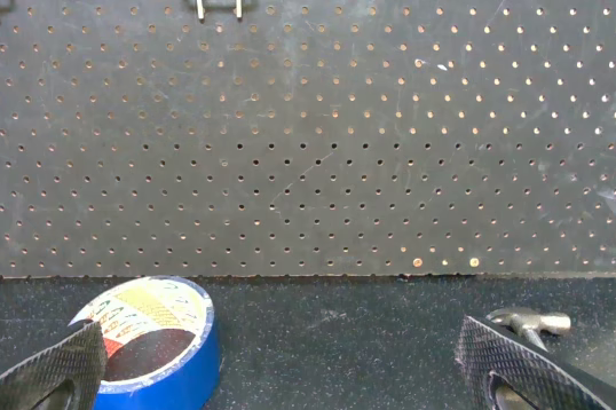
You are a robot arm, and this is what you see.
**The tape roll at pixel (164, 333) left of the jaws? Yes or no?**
Yes.

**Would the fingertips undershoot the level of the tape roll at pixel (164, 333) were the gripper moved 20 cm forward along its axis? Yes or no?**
No.

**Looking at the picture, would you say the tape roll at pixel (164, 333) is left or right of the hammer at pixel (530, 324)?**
Left.

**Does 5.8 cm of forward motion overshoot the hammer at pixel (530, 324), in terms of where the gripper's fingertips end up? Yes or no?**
No.

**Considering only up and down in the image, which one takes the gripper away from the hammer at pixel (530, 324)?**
Up.

